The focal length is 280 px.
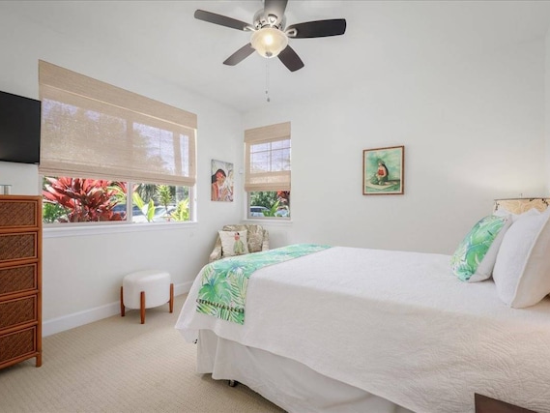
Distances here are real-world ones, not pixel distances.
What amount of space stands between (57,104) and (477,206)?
440 cm

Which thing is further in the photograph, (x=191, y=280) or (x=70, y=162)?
(x=191, y=280)

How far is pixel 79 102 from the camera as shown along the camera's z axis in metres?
2.66

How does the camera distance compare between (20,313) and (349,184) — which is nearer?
(20,313)

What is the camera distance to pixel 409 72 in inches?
134

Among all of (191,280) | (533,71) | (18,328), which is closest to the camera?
(18,328)

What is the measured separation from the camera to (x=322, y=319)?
55.2 inches

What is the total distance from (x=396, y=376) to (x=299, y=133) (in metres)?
3.53

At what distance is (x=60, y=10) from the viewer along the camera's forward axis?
2218 millimetres

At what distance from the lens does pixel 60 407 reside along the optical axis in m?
1.57

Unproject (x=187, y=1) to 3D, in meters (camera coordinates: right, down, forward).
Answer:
(-0.71, -1.64, 2.17)

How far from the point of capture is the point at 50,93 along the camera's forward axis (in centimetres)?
246

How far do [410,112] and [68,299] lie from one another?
426 centimetres

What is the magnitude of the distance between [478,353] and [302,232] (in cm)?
316

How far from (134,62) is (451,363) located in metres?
3.73

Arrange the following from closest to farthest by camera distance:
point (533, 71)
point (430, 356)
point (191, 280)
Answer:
1. point (430, 356)
2. point (533, 71)
3. point (191, 280)

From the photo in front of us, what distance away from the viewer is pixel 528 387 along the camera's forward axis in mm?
981

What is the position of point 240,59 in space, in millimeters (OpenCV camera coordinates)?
(-318, -1321, 2464)

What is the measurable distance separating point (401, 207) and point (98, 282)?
3.58m

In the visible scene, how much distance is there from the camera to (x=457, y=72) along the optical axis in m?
3.19

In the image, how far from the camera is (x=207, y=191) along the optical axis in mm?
4091

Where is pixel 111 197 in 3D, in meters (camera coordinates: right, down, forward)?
(-1.90, -0.10, 3.11)

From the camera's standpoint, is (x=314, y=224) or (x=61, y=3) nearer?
(x=61, y=3)
